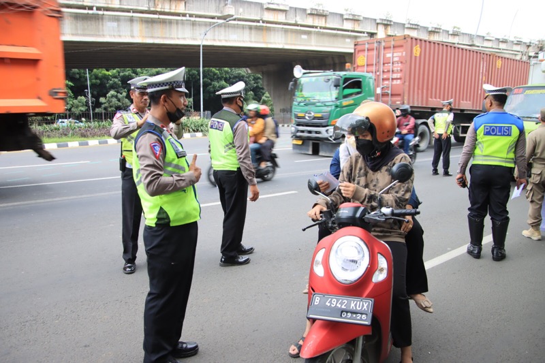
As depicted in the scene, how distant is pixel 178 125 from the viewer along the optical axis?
4.18 meters

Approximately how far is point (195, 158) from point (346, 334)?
1.39 metres

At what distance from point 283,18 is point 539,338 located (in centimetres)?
2525

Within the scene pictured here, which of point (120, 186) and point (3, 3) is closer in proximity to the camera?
point (3, 3)

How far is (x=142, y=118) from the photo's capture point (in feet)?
15.4

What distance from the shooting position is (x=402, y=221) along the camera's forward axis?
112 inches

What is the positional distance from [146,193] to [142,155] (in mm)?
267

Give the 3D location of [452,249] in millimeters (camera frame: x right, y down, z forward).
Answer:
(2187, 827, 5312)

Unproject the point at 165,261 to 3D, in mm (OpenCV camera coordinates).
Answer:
(-671, 501, 2754)

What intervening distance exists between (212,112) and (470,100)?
3557 cm

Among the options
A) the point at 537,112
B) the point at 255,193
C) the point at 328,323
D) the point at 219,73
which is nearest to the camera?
the point at 328,323

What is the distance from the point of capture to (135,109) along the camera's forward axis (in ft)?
15.4

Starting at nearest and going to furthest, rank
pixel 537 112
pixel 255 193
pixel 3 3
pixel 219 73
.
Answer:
pixel 3 3
pixel 255 193
pixel 537 112
pixel 219 73

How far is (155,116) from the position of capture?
2.76m

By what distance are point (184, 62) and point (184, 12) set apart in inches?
386

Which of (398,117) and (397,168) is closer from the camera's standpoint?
(397,168)

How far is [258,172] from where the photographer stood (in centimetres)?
958

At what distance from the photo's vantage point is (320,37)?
28141 mm

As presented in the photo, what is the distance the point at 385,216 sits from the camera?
8.03 feet

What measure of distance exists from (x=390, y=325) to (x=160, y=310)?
55.7 inches

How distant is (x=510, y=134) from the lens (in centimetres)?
478

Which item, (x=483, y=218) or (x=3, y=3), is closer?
(x=3, y=3)

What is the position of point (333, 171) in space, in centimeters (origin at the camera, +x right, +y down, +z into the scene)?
(64, -10, 461)
